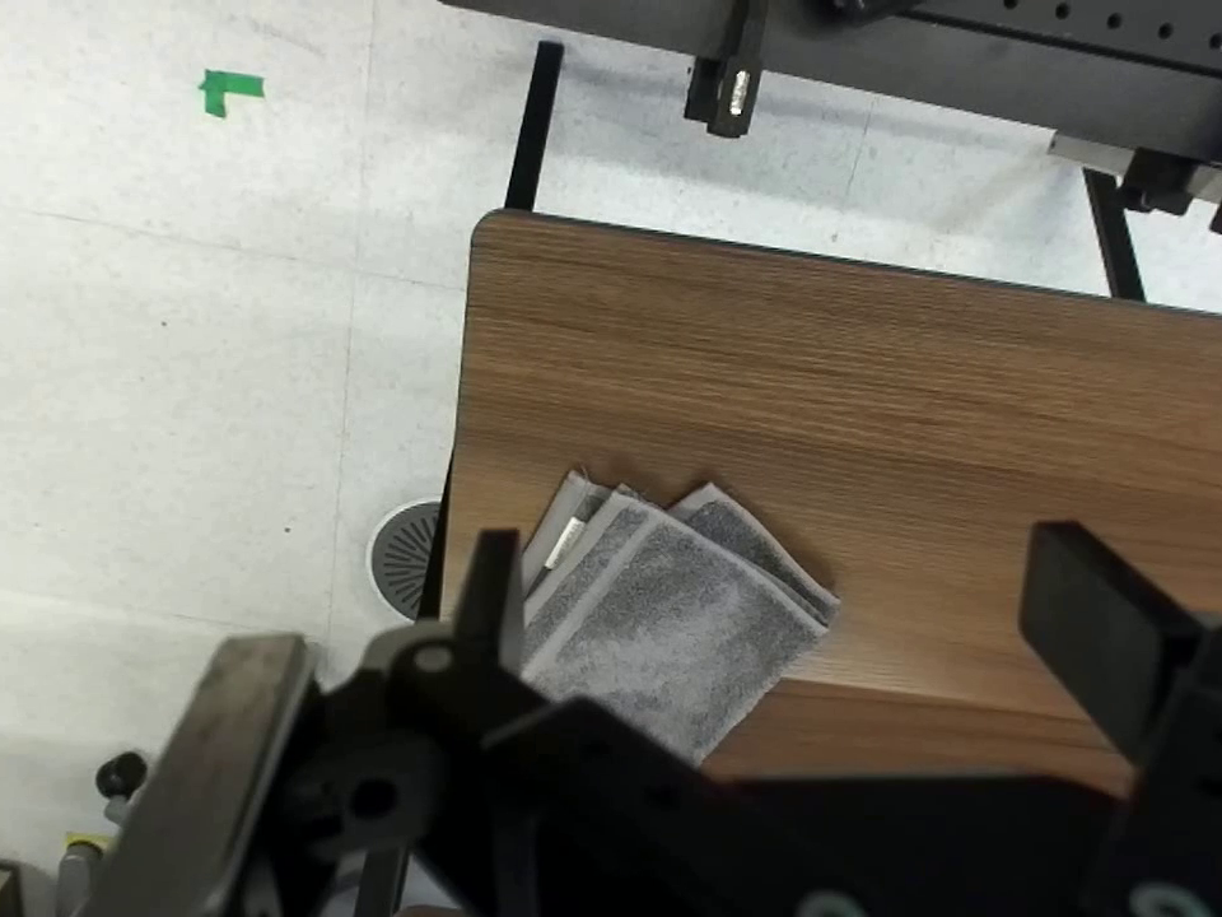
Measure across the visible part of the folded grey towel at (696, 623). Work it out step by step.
Physical size ≈ 19.9 cm
Edges: (532, 541), (787, 668)
Apparent size = √((787 - 532)² + (668 - 541)²) = 285 px
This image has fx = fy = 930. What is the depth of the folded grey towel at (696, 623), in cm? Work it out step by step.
Distance from the camera = focal length × physical size / apparent size = 930 × 19.9 / 285 = 64.9 cm
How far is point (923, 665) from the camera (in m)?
0.65
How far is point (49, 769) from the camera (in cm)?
164.7
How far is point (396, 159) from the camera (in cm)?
115.9
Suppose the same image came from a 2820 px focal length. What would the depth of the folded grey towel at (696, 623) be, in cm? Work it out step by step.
Distance from the camera = focal length × physical size / apparent size = 2820 × 19.9 / 285 = 196.9 cm
